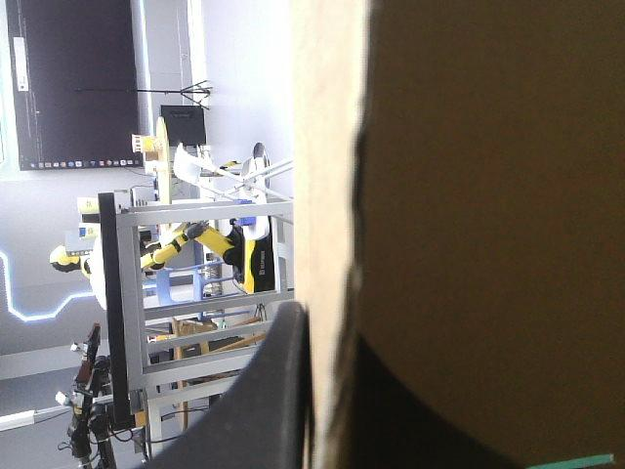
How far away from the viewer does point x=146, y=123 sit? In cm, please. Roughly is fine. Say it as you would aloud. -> four hundred three centimetres
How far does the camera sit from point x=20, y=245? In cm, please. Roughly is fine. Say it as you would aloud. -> three hundred ninety-one centimetres
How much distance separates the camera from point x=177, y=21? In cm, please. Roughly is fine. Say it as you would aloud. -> four hundred five centimetres
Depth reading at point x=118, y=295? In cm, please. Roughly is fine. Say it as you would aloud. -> one hundred thirteen centimetres
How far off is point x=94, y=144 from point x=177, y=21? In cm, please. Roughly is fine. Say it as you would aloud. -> one hundred twenty-three centimetres
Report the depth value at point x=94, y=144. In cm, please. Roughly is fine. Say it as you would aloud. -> three hundred ninety-three centimetres
